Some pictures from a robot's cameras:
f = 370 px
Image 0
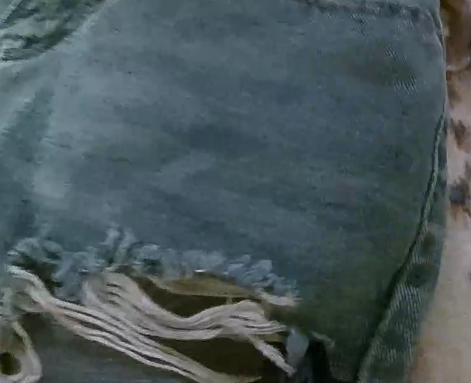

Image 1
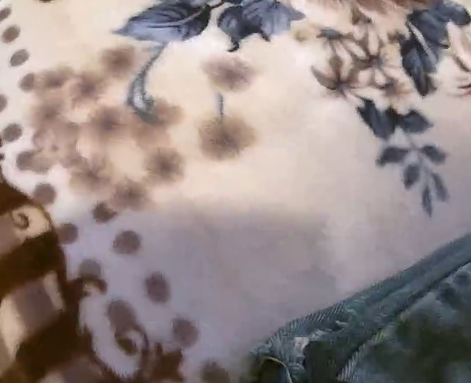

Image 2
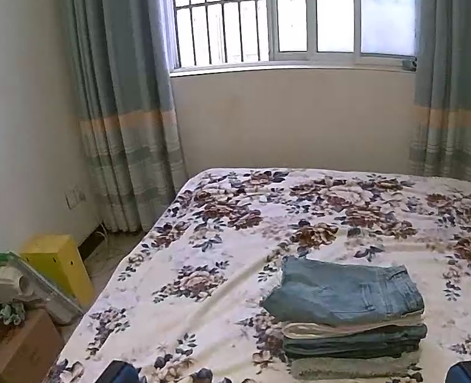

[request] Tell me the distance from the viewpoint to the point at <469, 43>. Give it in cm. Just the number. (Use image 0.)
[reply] 19.2
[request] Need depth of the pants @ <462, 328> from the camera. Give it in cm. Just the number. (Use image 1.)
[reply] 16.2
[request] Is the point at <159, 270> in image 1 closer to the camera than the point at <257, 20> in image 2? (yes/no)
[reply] Yes.
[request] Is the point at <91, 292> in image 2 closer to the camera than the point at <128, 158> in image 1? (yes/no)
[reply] No.
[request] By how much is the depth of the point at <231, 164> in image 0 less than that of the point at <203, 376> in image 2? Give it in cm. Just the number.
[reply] 70.3
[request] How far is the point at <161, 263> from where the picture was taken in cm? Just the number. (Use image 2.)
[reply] 130.2
